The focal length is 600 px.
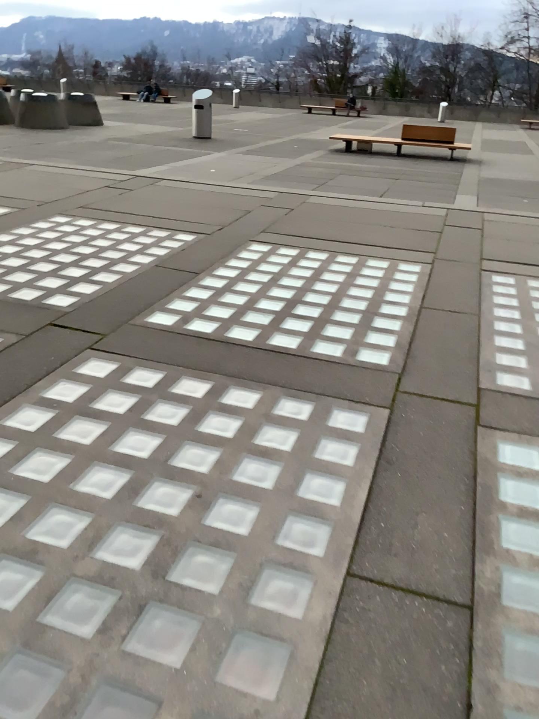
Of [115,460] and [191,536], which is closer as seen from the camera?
[191,536]

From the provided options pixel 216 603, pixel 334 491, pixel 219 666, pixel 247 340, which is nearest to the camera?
pixel 219 666

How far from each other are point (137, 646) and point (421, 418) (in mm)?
1691

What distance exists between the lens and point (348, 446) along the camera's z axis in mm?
2607

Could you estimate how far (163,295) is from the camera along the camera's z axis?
4.17m

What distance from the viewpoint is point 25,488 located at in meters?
2.23

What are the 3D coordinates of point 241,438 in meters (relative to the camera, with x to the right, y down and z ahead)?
(-0.12, 0.38, 2.65)

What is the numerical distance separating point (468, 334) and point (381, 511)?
6.36 feet

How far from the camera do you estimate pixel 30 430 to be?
2.59 meters

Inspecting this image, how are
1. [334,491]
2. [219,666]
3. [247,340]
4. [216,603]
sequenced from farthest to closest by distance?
[247,340] → [334,491] → [216,603] → [219,666]

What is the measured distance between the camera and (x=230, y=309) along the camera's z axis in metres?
3.99

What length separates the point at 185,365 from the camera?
3.24m

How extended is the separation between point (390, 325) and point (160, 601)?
2528 millimetres

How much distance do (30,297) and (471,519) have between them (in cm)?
315

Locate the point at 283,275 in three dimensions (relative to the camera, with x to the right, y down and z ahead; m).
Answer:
(0.12, -0.59, 4.65)

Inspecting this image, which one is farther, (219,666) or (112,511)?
(112,511)

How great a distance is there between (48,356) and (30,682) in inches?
78.0

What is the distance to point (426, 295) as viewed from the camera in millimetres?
4402

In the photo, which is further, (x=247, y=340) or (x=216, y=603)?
(x=247, y=340)

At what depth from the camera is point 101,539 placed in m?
2.02

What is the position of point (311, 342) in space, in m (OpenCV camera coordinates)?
(0.26, -0.05, 3.58)

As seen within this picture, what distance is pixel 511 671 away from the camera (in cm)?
164

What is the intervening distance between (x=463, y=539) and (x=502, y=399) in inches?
44.4
